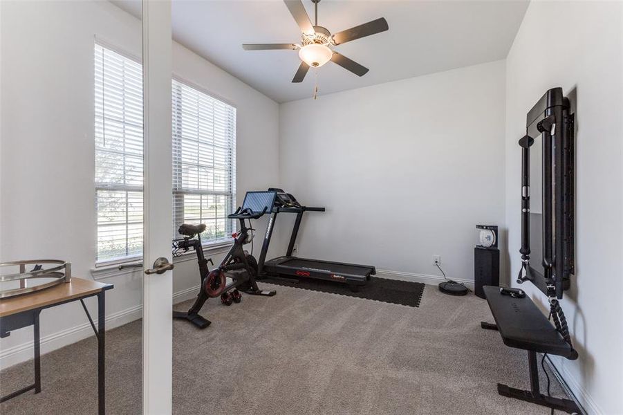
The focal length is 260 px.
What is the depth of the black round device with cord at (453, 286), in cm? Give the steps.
Opposite edges: (438, 284), (469, 291)
Real span: about 41.1 cm
Apparent span = sqrt((469 - 438)^2 + (291 - 284)^2) = 32 px
Distance from the camera = focal length * real span / apparent span = 260 * 41.1 / 32 = 333.9 cm
